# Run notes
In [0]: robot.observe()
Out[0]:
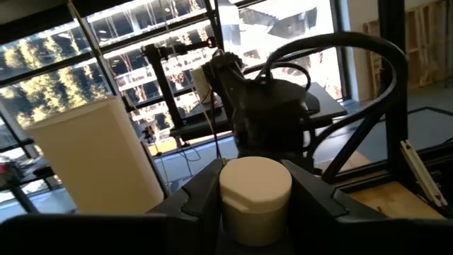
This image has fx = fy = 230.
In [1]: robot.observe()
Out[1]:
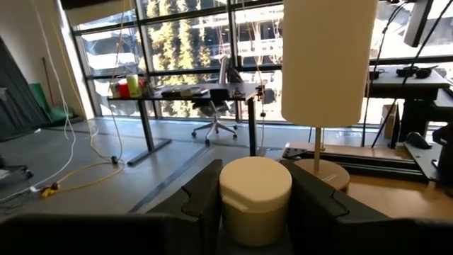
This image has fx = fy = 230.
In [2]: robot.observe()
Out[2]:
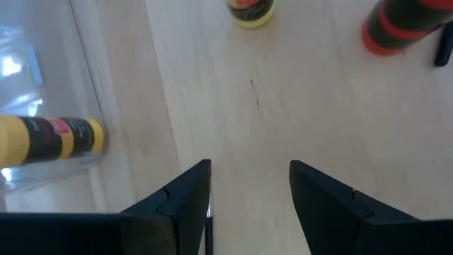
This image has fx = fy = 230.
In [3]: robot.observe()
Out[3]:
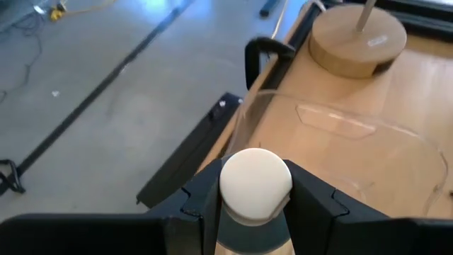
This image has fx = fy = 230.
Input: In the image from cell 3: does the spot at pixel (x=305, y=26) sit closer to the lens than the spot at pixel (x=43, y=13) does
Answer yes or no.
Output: Yes.
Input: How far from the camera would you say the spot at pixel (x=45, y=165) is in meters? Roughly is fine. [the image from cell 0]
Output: Roughly 1.9 metres from the viewpoint.
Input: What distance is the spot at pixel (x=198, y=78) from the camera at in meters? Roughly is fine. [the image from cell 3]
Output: Close to 1.5 metres.
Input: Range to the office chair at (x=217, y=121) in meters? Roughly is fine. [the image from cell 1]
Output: It's roughly 3.2 metres from the lens.
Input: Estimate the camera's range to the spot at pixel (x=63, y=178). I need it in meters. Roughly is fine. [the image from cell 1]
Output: The camera is 2.4 metres from the spot at pixel (x=63, y=178).
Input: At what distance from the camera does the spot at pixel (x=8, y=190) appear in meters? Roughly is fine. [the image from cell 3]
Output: Estimated at 1.2 metres.
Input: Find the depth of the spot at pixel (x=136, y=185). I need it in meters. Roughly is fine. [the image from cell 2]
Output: Maybe 0.2 metres.
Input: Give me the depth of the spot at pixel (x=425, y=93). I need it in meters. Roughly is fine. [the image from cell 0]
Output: I'd estimate 2.8 metres.
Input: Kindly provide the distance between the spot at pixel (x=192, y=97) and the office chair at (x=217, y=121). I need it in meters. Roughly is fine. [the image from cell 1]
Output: Close to 1.2 metres.
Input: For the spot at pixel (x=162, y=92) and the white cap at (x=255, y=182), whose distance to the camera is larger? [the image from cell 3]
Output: Probably the spot at pixel (x=162, y=92).
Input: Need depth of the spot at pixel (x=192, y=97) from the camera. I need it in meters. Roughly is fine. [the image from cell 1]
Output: About 2.0 metres.
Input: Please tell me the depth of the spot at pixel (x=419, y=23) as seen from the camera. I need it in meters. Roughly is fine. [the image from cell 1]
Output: It's roughly 0.8 metres from the lens.
